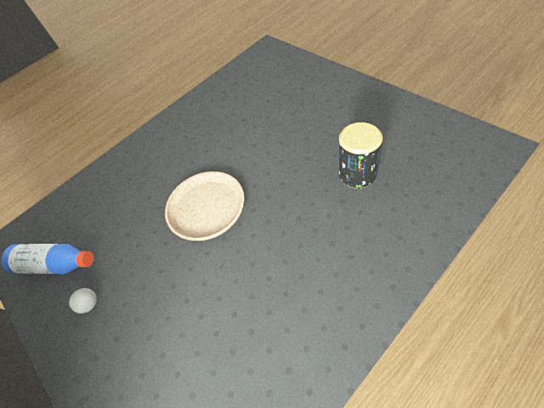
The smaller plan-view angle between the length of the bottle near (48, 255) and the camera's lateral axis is 4°.
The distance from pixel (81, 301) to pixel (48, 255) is 12.1 centimeters.
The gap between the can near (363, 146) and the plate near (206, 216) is 19.6 centimeters.
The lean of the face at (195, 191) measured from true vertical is 89°.
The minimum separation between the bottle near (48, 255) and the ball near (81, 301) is 4.4 centimeters.
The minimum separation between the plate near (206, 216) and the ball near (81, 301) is 17.3 centimeters.
